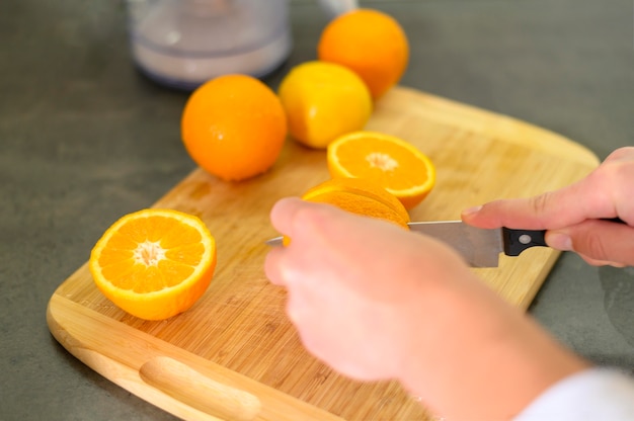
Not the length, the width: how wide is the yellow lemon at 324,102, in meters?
0.068m
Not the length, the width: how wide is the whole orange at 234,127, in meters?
0.078m
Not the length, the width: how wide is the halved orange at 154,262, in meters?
0.082m
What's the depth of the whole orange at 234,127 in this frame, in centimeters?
90.8cm
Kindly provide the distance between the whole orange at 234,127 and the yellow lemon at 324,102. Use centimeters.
9.0cm
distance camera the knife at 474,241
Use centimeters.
82.3cm
